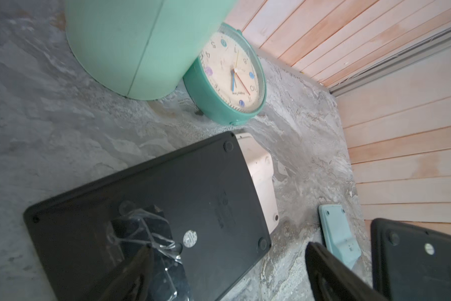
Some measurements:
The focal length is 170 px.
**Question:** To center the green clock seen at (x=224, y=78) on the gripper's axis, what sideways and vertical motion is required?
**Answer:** Left by 6 mm / up by 72 mm.

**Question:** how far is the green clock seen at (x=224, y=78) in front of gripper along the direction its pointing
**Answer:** 157 mm.

